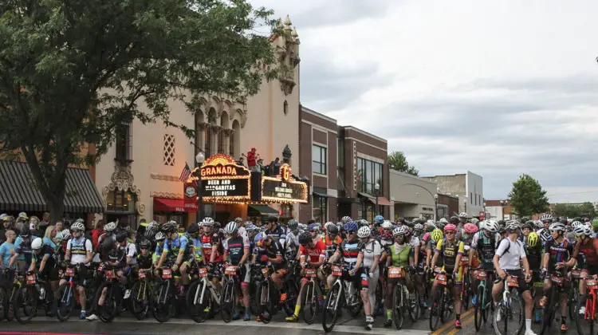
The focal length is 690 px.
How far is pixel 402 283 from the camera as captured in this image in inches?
539

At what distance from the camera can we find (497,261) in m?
11.9

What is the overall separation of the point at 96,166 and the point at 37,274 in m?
12.4

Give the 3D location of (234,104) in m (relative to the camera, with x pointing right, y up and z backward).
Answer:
(-3.33, 3.29, -35.97)

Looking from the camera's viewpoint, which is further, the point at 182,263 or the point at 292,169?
the point at 292,169

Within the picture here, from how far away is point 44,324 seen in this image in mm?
14492

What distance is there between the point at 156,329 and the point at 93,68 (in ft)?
25.4

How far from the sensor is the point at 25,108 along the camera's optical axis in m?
18.9

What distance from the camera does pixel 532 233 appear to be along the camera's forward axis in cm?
1341

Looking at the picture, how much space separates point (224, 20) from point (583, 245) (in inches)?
421

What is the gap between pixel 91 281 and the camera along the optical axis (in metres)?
15.1

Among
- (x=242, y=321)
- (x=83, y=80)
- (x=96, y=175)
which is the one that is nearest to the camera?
(x=242, y=321)

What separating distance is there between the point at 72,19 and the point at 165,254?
671 cm

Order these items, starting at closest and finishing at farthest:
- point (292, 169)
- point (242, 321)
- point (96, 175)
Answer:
point (242, 321)
point (96, 175)
point (292, 169)

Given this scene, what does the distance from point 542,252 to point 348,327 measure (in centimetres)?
407

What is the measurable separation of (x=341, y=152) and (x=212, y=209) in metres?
18.5

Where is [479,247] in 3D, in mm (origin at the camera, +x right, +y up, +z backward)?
(3530, -1566, -13539)

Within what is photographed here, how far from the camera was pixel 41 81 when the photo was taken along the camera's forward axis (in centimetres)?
1717

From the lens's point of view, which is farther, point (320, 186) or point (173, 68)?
point (320, 186)

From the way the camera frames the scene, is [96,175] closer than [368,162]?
Yes

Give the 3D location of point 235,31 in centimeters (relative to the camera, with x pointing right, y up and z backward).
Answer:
(-181, 388, -1975)

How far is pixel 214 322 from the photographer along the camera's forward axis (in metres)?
14.4

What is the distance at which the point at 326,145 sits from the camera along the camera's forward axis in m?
47.4
